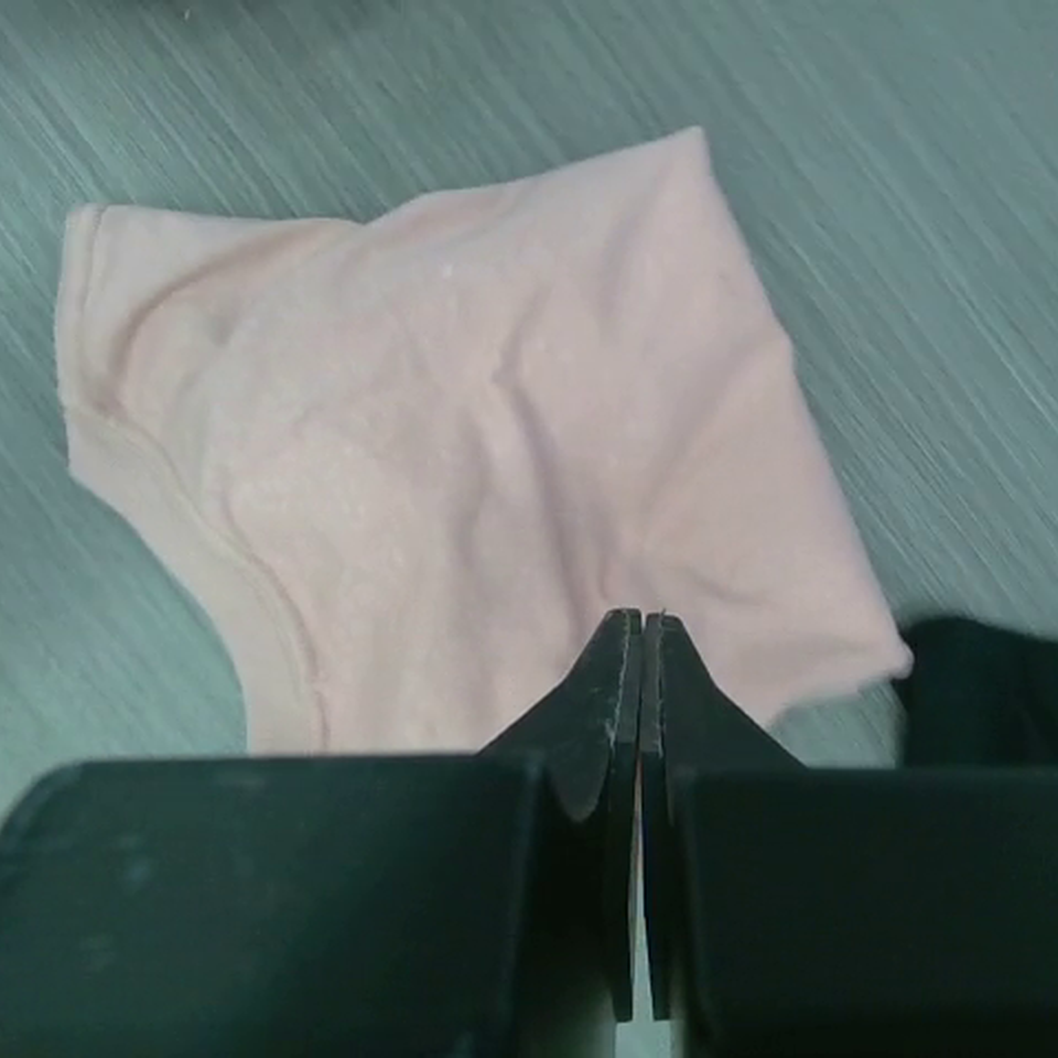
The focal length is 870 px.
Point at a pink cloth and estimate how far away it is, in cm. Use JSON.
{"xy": [419, 439], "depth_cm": 29.5}
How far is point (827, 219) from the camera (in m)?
0.36
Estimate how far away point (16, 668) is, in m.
0.30
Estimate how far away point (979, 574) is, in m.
0.36
